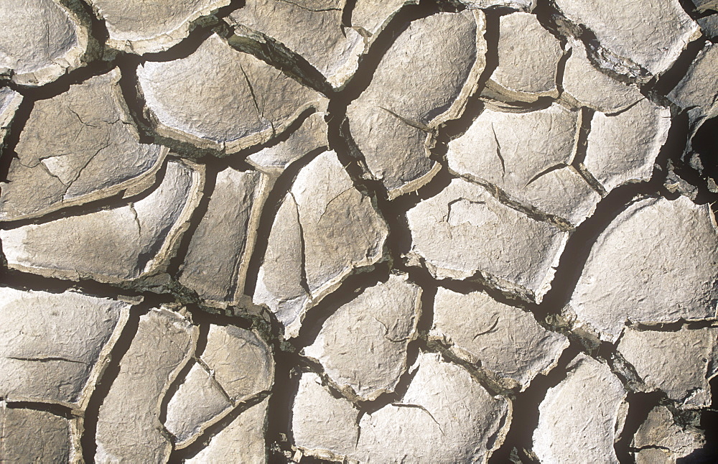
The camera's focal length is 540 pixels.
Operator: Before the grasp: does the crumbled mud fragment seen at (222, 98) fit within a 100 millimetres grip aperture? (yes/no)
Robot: yes
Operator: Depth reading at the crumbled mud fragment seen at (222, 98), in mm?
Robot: 405 millimetres
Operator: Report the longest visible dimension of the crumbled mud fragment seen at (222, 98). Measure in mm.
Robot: 140 millimetres
